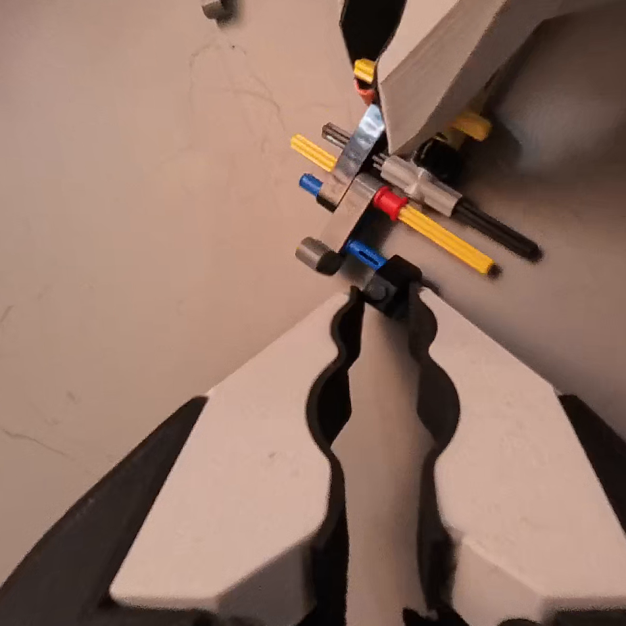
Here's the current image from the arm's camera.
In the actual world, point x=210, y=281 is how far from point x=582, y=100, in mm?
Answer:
129 millimetres.
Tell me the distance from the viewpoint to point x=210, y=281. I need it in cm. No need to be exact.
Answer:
19 centimetres.
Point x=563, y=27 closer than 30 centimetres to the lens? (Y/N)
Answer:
Y.
